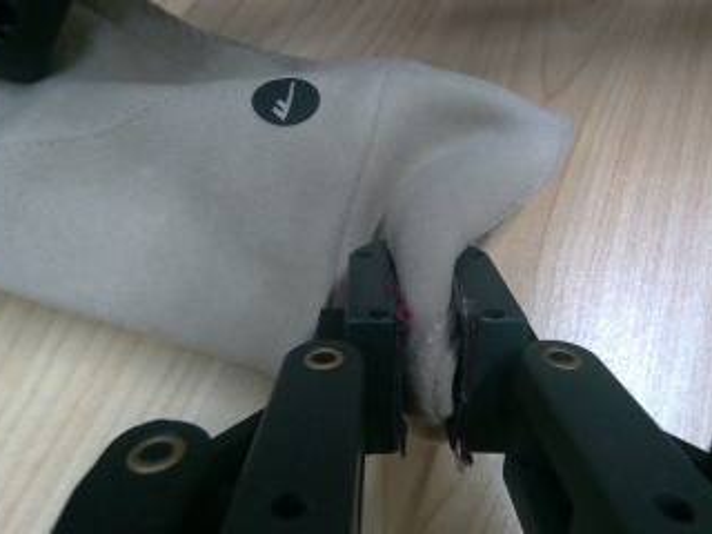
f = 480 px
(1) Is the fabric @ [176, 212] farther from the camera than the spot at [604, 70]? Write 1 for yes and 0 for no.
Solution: 0
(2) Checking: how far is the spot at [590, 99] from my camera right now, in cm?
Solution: 14.3cm.
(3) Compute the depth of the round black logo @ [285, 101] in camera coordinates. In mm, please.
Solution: 128mm.
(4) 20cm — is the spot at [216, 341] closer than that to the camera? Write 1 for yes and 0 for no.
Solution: 1
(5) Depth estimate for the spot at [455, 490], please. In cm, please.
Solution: 10.2cm.
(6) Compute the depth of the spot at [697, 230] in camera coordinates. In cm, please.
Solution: 12.2cm.
